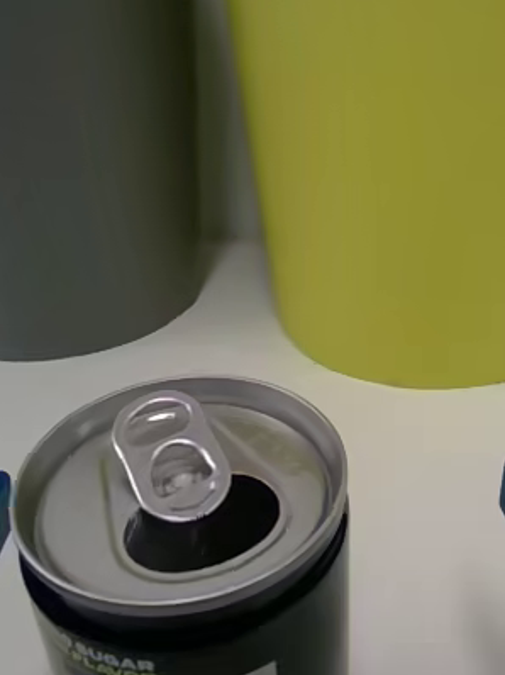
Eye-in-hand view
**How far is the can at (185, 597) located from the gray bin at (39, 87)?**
249 mm

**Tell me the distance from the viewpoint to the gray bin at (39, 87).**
275 mm

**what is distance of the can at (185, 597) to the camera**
85 mm

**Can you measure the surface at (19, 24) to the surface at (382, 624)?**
255 mm

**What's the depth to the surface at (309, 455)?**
109 mm

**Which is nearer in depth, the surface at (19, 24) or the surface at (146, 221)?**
the surface at (19, 24)

